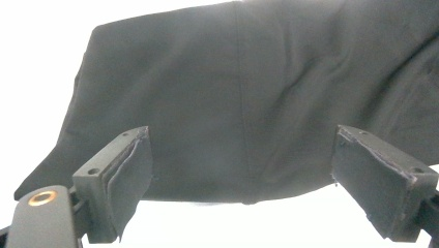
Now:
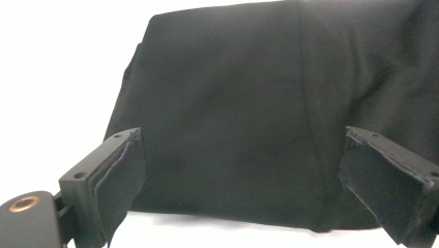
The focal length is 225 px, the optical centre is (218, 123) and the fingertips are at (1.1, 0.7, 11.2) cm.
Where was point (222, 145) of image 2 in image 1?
[164, 137]
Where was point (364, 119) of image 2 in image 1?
[293, 104]
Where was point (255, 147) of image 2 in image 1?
[193, 136]
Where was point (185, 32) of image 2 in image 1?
[128, 39]
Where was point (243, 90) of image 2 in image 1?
[184, 87]
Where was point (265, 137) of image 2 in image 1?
[202, 128]
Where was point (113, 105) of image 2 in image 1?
[65, 110]
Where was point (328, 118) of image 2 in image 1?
[260, 106]
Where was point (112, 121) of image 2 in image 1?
[65, 122]
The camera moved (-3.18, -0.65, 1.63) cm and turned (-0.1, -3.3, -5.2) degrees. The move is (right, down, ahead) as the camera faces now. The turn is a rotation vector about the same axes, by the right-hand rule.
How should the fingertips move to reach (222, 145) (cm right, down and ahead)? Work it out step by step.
Match in image 1: (164, 137)
Lens distortion: small
With the camera's turn undone = (164, 137) rotated by (0.1, 3.3, 5.2) degrees = (177, 132)
Shift in x = 177 - 222 = -45 px
Pixels from centre = 177 - 218 = -41 px
Depth = (focal length * move right - pixels from centre * move ahead) / shift = (225 * (-3.18) - (-41) * 1.63) / (-45) = (-715.5 - (-66.83)) / (-45) = -648.67 / (-45) = 14.4 cm
Right of the camera = (x - centre x) * depth / focal length = (222 - 218) * 14.4 / 225 = 0.3 cm
Down from the camera = (y - centre y) * depth / focal length = (145 - 123) * 14.4 / 225 = 1.4 cm
From the fingertips = (right, down, depth) - fingertips = (0.3, 1.4, 14.4) - (1.1, 0.7, 11.2) = (-0.8, 0.7, 3.2) cm
Between the fingers? no
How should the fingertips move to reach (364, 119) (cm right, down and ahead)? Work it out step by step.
Match in image 1: (293, 104)
Lens distortion: small
With the camera's turn undone = (293, 104) rotated by (0.1, 3.3, 5.2) degrees = (309, 111)
Shift in x = 309 - 364 = -55 px
Pixels from centre = 309 - 218 = 91 px
Depth = (focal length * move right - pixels from centre * move ahead) / shift = (225 * (-3.18) - 91 * 1.63) / (-55) = (-715.5 - 148.33) / (-55) = -863.83 / (-55) = 15.7 cm
Right of the camera = (x - centre x) * depth / focal length = (364 - 218) * 15.7 / 225 = 10.2 cm
Down from the camera = (y - centre y) * depth / focal length = (119 - 123) * 15.7 / 225 = -0.3 cm
From the fingertips = (right, down, depth) - fingertips = (10.2, -0.3, 15.7) - (1.1, 0.7, 11.2) = (9.1, -1.0, 4.5) cm
Between the fingers? no
